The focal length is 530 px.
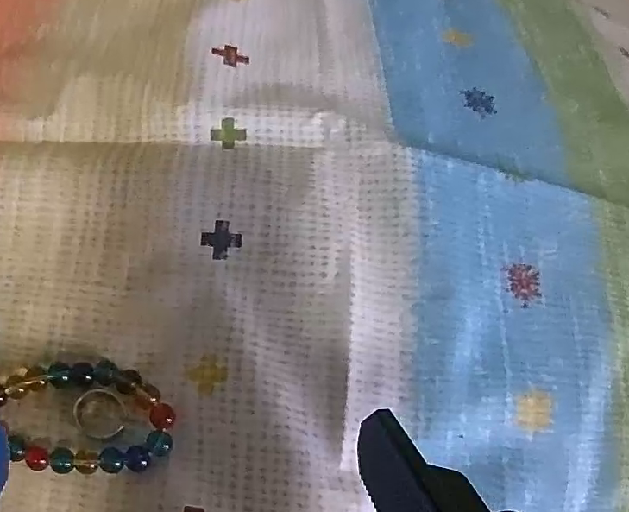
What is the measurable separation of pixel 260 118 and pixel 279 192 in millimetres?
42

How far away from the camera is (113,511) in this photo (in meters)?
0.159

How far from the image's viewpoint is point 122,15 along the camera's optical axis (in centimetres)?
27.0

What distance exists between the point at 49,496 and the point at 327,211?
15.8cm

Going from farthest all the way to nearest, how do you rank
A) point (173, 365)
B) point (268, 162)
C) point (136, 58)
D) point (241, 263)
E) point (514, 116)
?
point (514, 116)
point (136, 58)
point (268, 162)
point (241, 263)
point (173, 365)

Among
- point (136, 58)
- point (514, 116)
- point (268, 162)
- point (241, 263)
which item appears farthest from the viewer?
point (514, 116)

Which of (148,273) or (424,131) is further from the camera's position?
(424,131)

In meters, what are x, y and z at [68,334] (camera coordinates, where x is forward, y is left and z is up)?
(0.185, 0.093, -0.030)

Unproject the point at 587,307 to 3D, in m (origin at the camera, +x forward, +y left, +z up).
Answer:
(0.241, -0.138, -0.023)

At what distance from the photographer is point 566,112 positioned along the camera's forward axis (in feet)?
1.011

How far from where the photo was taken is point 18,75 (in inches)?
9.34

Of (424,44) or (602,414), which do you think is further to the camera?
(424,44)

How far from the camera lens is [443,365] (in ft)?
0.684

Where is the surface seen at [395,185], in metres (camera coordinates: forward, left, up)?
(0.236, -0.037, 0.031)

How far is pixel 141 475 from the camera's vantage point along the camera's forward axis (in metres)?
0.168

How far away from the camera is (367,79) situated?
277mm

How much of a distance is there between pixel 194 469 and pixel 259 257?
8.6 cm

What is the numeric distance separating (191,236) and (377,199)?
0.083 metres

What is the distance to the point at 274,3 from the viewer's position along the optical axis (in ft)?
0.968

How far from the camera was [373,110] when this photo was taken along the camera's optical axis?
0.870 feet

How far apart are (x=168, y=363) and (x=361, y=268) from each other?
8.6 cm

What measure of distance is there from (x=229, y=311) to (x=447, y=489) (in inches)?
5.08

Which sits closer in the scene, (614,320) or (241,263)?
(241,263)
